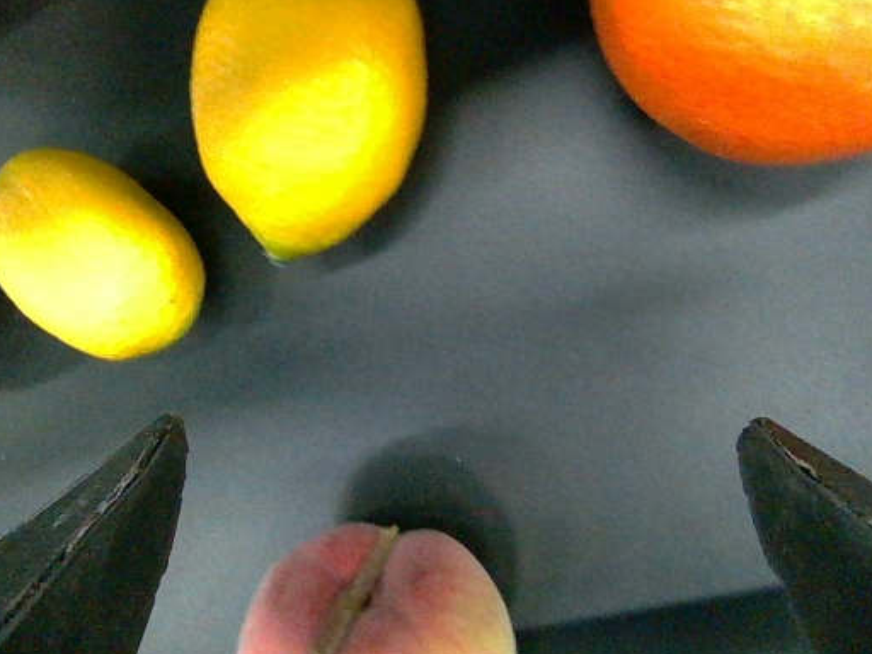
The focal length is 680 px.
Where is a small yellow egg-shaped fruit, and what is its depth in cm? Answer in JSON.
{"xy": [92, 254], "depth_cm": 20.1}
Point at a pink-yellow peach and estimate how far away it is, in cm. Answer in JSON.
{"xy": [377, 615], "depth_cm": 18.1}
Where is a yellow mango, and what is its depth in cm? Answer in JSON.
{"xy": [309, 79], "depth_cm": 16.3}
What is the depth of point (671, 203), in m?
0.190
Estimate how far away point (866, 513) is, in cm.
7.7
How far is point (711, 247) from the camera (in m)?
0.188
